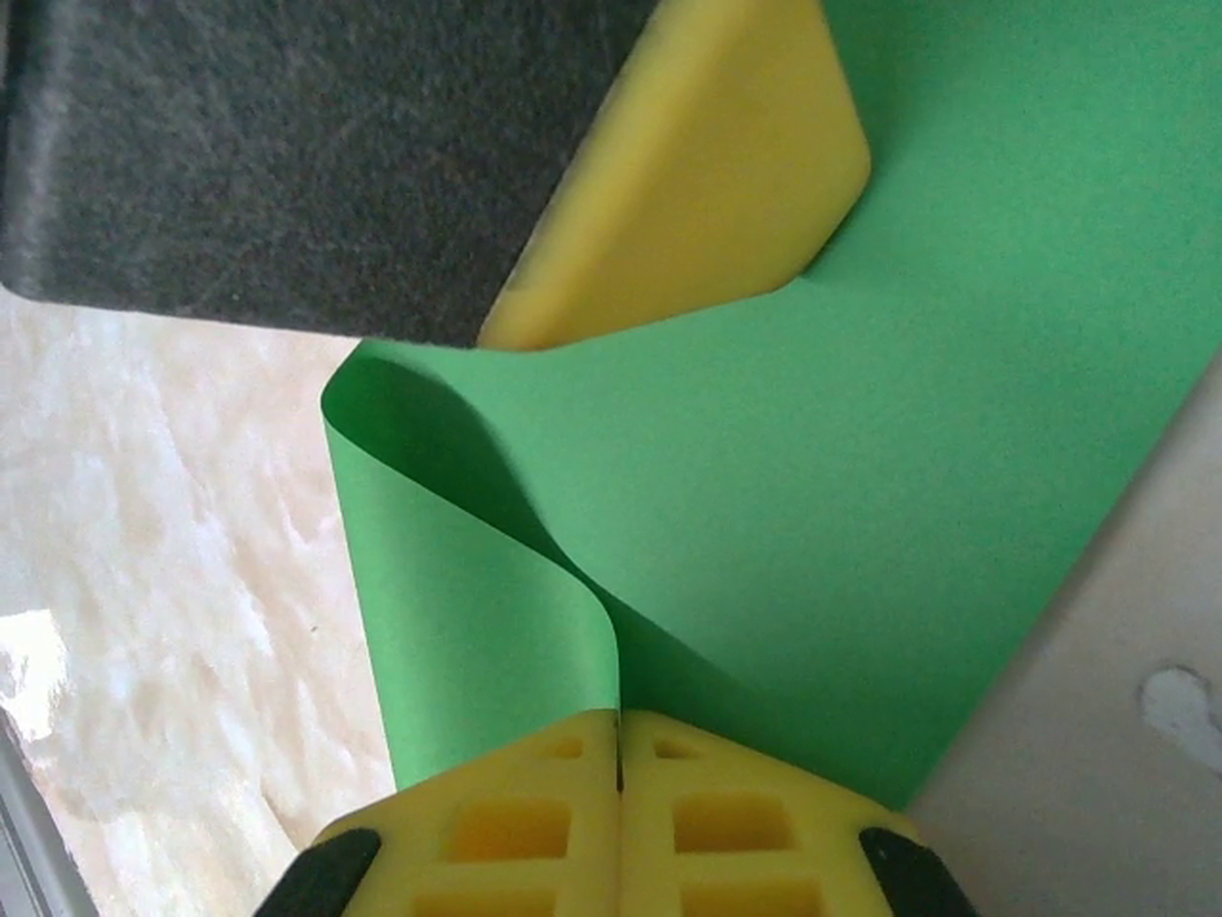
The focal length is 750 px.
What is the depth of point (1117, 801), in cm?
6.6
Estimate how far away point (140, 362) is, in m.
0.169
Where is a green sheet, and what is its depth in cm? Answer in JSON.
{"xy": [778, 520], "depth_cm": 8.3}
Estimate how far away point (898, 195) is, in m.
0.075
